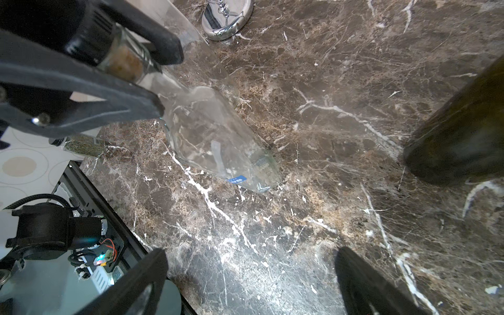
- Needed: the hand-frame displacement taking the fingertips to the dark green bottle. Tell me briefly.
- Estimate: 18.2cm to the right, 2.2cm up and 8.3cm forward.
